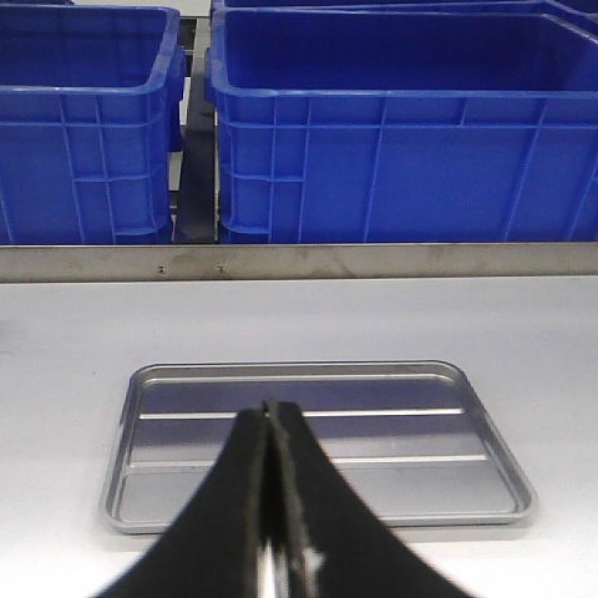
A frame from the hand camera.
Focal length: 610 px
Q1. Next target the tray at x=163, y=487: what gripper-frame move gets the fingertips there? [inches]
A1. 2 to the left, 6 down and 7 forward

